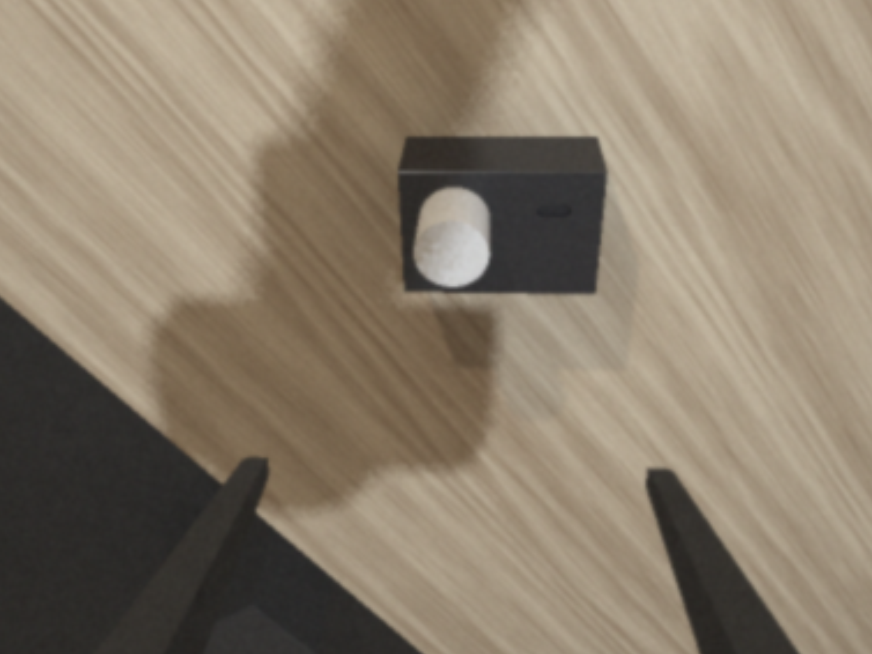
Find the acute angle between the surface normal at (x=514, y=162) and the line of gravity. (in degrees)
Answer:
88
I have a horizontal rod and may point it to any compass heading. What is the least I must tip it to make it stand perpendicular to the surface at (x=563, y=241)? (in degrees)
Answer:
90
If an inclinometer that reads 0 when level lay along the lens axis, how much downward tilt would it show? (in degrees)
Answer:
55
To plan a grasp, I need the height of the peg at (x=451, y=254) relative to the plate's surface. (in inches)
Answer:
1.0
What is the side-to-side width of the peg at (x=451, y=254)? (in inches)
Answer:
1.0
